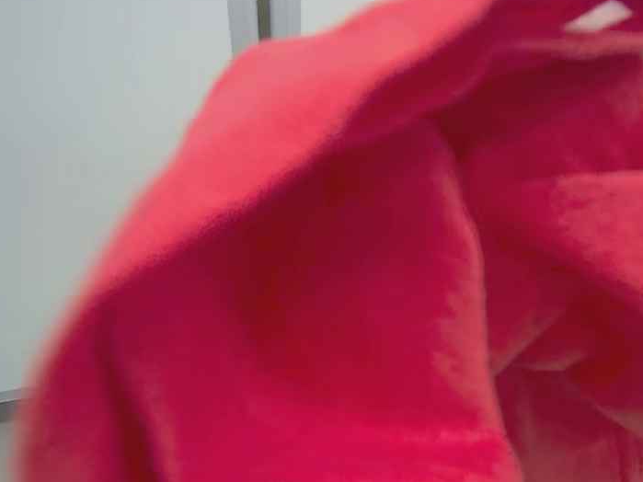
pixel 104,156 z-depth (millimeters):
595
pixel 305,3 distance from lens (millimeters):
574
point-to-point distance pixel 22,92–pixel 69,281 (millimeters):
240
pixel 47,272 farther than pixel 22,92 by (millimeters):
98
distance from camera to pixel 69,281 (millimeters):
641
